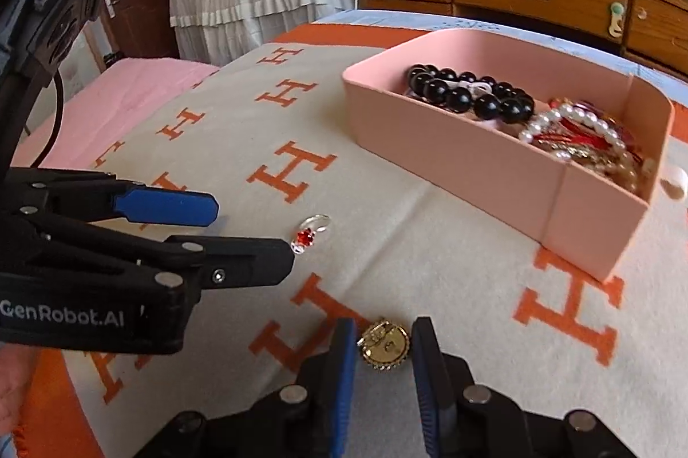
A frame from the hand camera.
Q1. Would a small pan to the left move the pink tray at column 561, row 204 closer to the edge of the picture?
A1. Yes

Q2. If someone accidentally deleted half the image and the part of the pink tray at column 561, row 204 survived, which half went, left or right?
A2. Left

